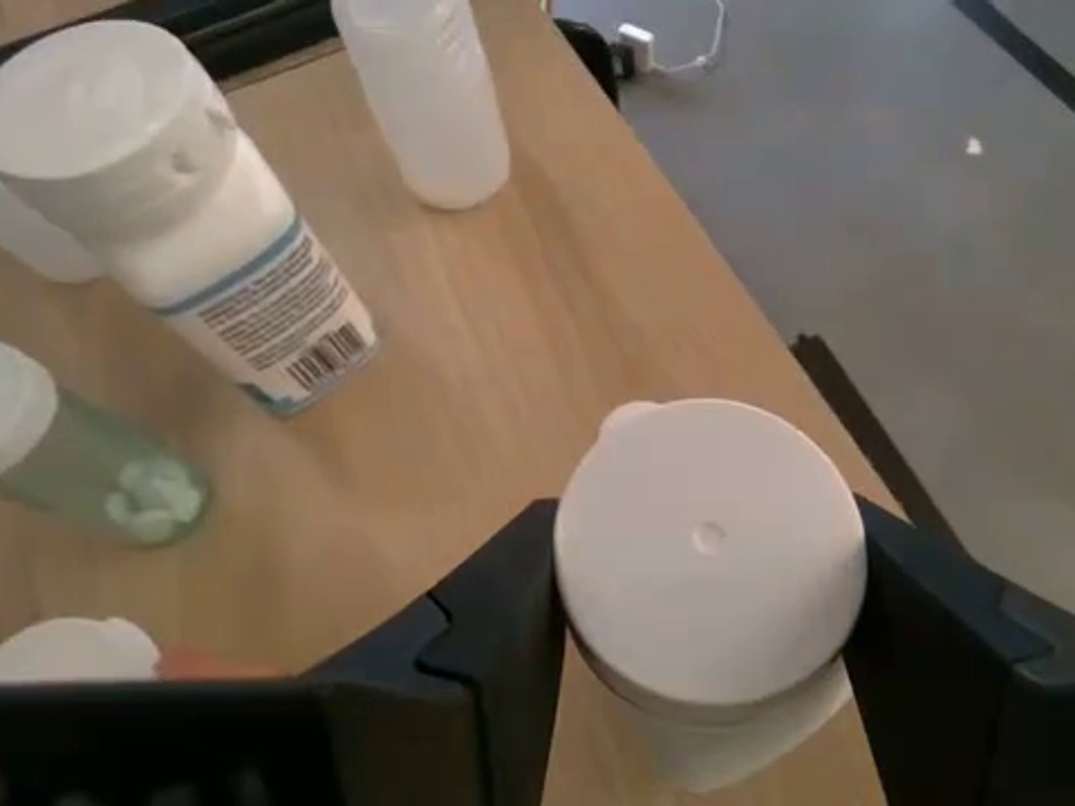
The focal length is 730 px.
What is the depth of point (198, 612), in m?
0.171
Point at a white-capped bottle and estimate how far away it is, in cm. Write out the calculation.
Pixel: (711, 569)
Endpoints: (587, 657), (845, 485)
Apparent size = √((845 - 587)² + (657 - 485)²) = 310 px
Actual size ≈ 3.7 cm
Distance from the camera = focal length × actual size / apparent size = 730 × 3.7 / 310 = 8.7 cm
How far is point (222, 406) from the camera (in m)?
0.193
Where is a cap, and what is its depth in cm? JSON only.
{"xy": [639, 695], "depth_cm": 8.3}
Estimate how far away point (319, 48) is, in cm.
46.3
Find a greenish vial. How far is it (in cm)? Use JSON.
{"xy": [34, 448], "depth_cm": 13.0}
